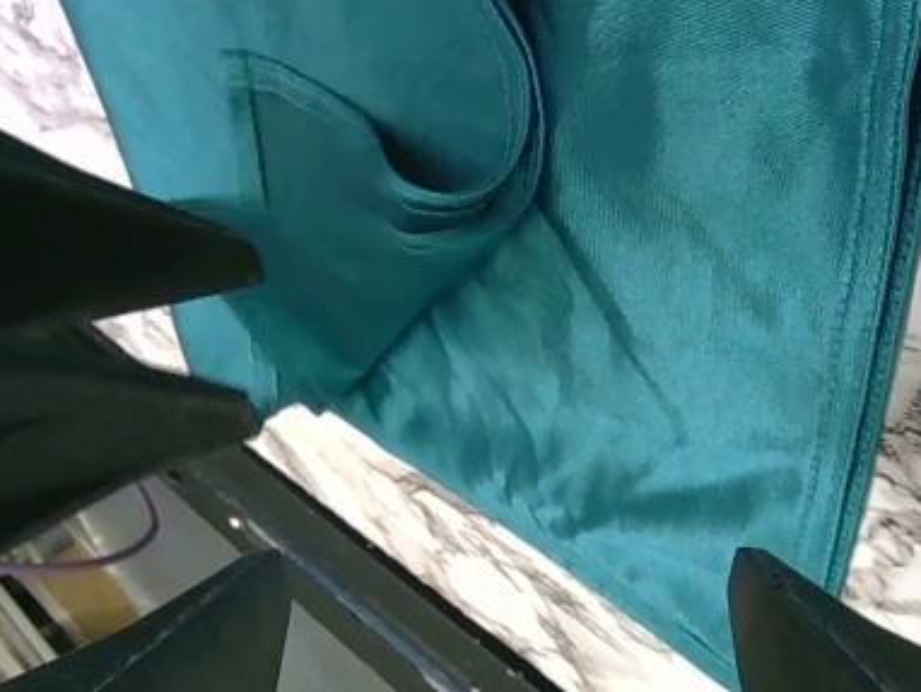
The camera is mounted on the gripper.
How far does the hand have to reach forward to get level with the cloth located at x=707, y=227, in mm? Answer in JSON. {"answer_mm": 67}
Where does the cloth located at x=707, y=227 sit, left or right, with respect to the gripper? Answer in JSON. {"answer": "right"}
